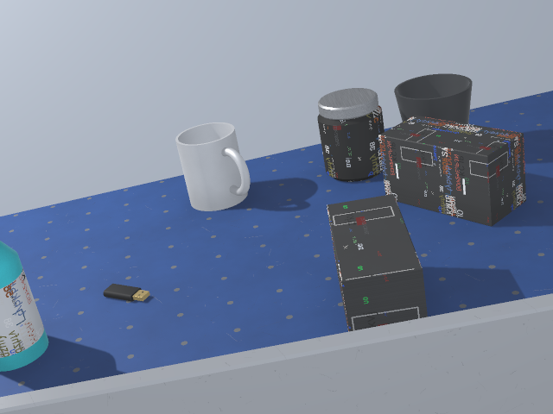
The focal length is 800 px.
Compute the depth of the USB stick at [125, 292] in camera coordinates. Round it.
79 cm.

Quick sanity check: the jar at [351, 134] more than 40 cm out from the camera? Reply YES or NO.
YES.

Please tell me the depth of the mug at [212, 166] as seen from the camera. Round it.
92 cm.

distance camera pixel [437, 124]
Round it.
86 cm.

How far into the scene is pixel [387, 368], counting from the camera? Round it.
29 cm.

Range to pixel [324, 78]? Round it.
132 cm.

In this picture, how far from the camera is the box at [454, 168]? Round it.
80 cm.

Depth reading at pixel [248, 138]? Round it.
134 cm.

